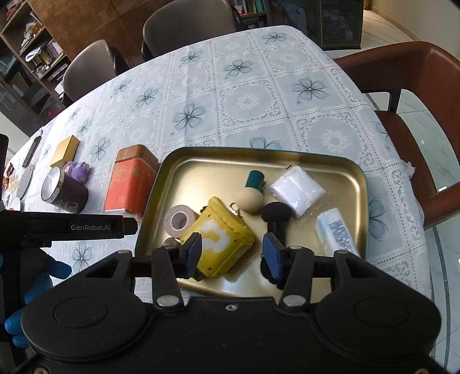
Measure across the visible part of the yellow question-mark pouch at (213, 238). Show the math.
True size ≈ 6.5 cm
Edge pixels: (195, 220), (237, 261)
Size in the image = √((237 - 195)² + (261 - 220)²) = 59 px
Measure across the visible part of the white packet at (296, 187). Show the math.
True size ≈ 5.1 cm
Edge pixels: (282, 202), (309, 174)
Size in the image = √((309 - 282)² + (202 - 174)²) = 39 px
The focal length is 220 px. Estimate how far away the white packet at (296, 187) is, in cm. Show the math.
Distance = focal length × true size / size in the image = 220 × 5.1 / 39 = 28.8 cm
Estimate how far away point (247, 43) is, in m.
0.500
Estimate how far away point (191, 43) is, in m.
0.961
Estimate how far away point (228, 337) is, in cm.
4.4
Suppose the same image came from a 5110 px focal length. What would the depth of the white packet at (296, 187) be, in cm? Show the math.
Distance = focal length × true size / size in the image = 5110 × 5.1 / 39 = 668.2 cm
